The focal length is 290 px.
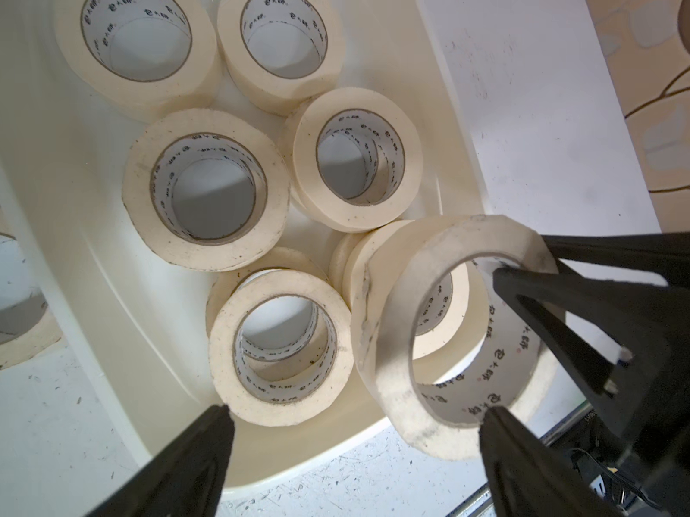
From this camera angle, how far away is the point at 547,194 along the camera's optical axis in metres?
0.380

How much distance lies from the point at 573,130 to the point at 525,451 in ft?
1.568

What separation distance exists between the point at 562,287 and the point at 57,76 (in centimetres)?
40.8

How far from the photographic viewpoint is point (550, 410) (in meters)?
0.376

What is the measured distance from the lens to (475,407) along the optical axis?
155 mm

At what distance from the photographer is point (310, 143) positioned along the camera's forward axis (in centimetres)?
23.9

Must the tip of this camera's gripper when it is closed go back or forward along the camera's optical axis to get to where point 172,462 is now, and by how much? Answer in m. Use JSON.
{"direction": "back", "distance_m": 0.025}

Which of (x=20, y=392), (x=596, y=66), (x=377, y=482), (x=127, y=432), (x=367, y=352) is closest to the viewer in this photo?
(x=367, y=352)

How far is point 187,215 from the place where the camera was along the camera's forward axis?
0.284 metres

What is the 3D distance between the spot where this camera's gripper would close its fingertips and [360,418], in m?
0.161

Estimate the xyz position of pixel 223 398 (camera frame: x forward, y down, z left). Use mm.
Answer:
(221, 98, 90)

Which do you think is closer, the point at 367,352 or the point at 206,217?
the point at 367,352

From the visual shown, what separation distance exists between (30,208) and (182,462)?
0.680 feet

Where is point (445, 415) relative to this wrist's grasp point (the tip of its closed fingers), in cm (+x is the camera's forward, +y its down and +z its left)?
(4.9, 2.5, -4.7)

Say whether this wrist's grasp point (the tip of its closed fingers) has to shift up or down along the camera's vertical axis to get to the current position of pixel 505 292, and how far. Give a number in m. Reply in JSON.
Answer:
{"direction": "up", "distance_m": 0.033}

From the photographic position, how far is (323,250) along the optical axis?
312 millimetres

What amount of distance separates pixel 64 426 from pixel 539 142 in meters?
0.592

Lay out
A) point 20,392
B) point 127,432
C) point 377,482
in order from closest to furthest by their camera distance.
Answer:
point 127,432, point 20,392, point 377,482

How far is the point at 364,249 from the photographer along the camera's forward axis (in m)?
0.246

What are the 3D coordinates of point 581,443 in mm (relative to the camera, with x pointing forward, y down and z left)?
(376, 235, -320)

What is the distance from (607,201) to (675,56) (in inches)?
8.63

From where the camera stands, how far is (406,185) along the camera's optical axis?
10.08 inches

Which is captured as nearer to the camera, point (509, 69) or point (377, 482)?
point (377, 482)

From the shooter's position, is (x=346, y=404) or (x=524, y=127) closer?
(x=346, y=404)

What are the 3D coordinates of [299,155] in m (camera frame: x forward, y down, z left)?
(0.237, -0.078, 0.037)

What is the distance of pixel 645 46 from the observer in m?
0.417

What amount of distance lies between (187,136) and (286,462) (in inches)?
9.47
